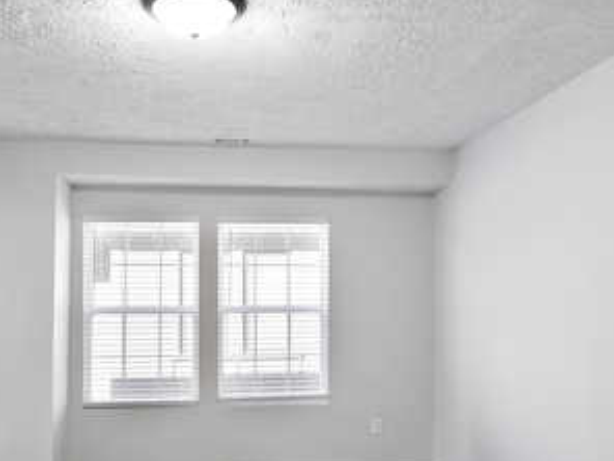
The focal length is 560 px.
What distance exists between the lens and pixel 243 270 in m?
4.40

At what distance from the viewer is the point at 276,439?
4288 mm

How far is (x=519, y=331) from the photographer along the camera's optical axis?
3.32m

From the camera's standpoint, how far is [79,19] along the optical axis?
7.25 feet

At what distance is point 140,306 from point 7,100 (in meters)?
1.74

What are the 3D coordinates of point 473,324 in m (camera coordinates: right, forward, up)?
(1.15, 3.89, -0.67)

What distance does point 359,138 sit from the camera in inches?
155

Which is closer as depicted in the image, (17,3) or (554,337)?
(17,3)

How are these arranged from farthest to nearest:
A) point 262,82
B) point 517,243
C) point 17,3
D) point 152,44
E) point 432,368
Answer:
point 432,368
point 517,243
point 262,82
point 152,44
point 17,3

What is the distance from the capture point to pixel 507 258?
11.5ft

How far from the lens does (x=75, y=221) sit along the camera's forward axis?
13.9ft

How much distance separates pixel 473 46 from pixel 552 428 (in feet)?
6.38

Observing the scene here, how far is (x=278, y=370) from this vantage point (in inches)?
172

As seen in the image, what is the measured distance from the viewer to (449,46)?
2.52 m

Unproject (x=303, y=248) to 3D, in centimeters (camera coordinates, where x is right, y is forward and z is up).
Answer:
(-3, 449, -16)

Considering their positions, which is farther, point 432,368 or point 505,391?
point 432,368

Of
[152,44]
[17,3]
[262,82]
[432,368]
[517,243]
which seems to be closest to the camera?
[17,3]

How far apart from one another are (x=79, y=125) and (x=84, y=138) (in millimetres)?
295

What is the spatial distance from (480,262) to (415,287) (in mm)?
830

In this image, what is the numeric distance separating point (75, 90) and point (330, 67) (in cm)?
132

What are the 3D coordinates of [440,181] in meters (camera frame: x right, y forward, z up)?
(0.99, 4.33, 0.34)

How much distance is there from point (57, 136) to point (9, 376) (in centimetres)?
165

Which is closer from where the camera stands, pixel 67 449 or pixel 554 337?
pixel 554 337
